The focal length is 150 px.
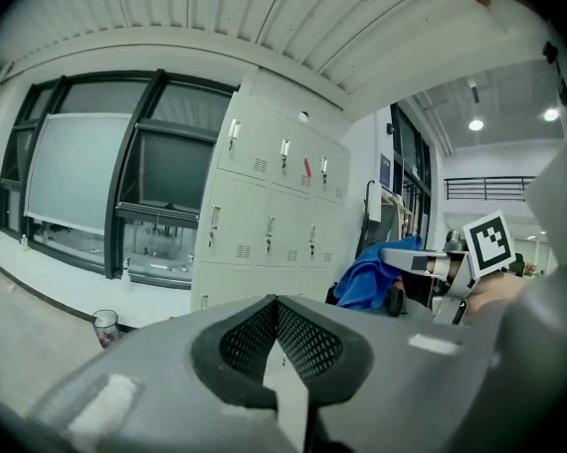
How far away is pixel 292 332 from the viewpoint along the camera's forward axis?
87 millimetres

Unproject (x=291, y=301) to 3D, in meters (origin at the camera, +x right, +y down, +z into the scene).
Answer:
(0.006, 0.054, 0.101)

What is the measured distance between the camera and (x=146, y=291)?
38.62 inches

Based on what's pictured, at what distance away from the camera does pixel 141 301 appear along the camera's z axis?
847 millimetres

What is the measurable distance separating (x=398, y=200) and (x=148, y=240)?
2.945 m

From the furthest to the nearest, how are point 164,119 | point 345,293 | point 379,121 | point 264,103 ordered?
1. point 379,121
2. point 164,119
3. point 264,103
4. point 345,293

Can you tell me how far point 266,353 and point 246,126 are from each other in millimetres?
852

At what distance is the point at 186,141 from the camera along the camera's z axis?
3.808ft

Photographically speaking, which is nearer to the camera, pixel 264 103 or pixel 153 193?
pixel 264 103

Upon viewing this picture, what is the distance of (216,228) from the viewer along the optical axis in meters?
0.656

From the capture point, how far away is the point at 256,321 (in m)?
0.083

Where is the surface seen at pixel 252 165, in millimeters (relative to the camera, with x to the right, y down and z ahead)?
(-154, -307, 705)

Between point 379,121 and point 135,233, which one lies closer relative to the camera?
point 135,233

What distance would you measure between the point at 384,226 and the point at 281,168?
1369mm

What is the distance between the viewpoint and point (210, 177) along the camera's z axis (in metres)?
0.619

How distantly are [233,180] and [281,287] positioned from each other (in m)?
0.652

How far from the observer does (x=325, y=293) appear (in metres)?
1.042

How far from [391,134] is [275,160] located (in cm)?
268.6

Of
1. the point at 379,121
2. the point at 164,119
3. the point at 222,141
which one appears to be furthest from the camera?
the point at 379,121

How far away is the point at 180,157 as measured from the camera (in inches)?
45.91

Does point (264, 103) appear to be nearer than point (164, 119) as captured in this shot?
Yes

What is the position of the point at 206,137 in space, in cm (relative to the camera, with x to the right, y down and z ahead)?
(-72.6, -85.4, 119.6)

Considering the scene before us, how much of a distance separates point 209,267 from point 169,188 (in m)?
1.064
